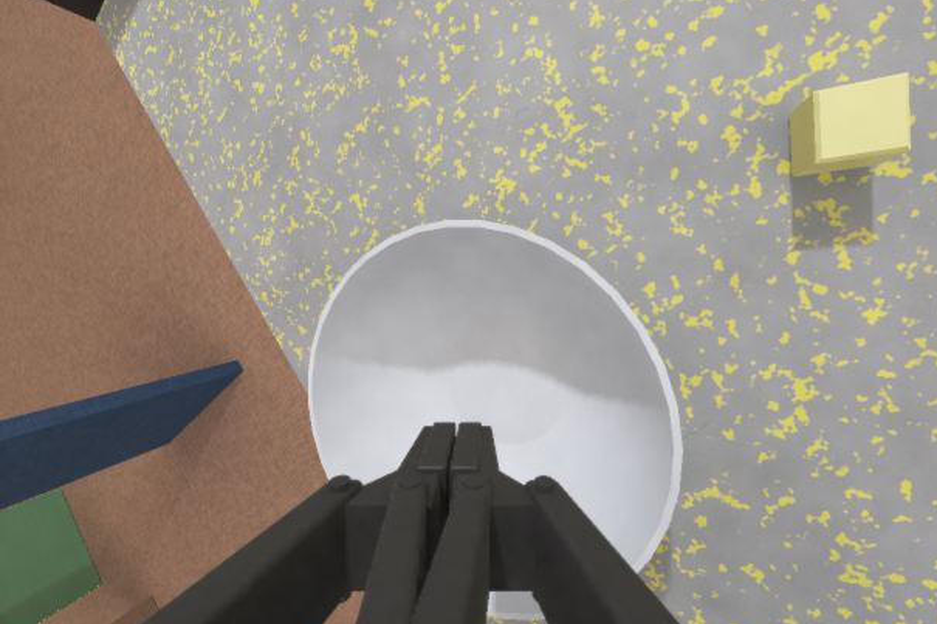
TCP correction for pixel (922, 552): 0.20 metres right and 0.07 metres down.
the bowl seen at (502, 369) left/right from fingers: 0.02 metres right.
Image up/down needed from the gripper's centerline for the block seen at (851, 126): Up.
